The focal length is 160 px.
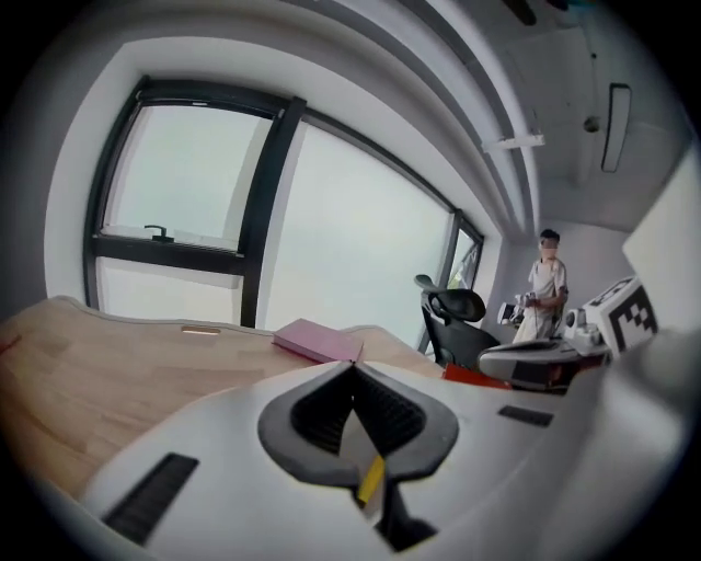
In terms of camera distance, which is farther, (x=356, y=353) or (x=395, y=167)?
(x=395, y=167)

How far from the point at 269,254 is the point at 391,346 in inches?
28.03

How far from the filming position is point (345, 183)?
91.9cm

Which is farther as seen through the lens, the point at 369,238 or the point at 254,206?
the point at 369,238

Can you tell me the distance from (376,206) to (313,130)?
0.613 m

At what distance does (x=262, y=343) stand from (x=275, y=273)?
500 mm

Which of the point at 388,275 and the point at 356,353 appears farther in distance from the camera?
the point at 388,275

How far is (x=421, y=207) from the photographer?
129.4 cm

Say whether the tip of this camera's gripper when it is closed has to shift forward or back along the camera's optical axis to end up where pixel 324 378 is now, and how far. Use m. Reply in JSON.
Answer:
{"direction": "back", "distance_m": 0.026}

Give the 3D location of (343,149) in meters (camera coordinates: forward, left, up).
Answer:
(0.857, 0.034, 0.802)

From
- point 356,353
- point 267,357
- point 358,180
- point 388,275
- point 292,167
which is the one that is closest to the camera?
point 267,357

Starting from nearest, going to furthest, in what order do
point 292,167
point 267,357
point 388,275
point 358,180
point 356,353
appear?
point 267,357
point 356,353
point 292,167
point 358,180
point 388,275

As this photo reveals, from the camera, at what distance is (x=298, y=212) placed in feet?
2.719

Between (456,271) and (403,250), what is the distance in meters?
1.190

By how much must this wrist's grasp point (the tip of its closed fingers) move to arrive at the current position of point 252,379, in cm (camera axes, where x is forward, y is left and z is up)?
(17.1, 20.5, -15.0)

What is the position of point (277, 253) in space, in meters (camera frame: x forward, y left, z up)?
(0.825, 0.374, 0.141)

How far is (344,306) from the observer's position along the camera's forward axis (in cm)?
110.7

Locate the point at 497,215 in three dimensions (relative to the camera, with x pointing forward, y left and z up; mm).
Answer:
(1534, -1813, 796)

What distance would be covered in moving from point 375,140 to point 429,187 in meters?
0.628

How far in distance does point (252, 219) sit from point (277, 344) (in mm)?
546

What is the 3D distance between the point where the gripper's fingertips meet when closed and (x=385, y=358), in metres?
0.429

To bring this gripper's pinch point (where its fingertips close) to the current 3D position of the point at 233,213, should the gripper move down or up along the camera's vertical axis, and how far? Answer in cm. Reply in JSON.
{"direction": "up", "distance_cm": 37.7}

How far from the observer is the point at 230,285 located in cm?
70.2

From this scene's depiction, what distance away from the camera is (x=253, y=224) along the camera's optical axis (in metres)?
0.650

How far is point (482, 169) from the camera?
1.019 m

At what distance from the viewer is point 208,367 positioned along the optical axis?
0.863ft

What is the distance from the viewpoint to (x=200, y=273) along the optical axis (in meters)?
0.620
